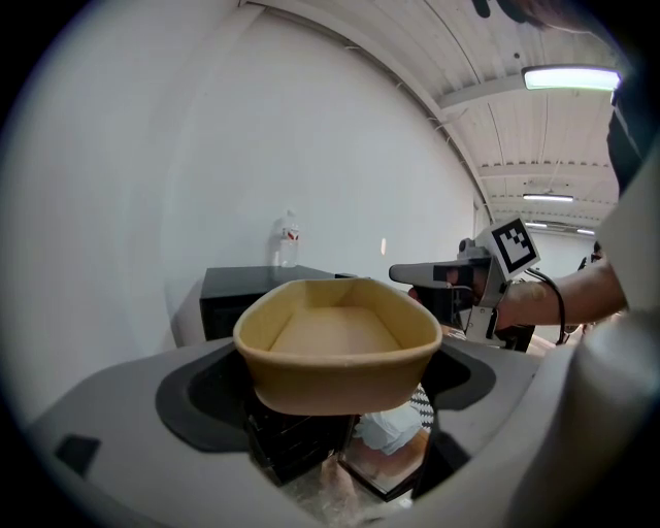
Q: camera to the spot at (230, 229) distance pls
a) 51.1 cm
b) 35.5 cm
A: a
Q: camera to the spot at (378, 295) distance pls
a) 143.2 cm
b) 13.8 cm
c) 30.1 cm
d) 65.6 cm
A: b
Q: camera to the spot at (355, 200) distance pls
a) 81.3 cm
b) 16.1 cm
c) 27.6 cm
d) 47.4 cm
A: a
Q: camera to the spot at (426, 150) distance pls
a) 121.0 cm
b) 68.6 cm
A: a
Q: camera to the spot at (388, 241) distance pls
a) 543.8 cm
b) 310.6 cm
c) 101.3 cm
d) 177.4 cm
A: c
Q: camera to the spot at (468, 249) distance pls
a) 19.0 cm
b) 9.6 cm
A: a
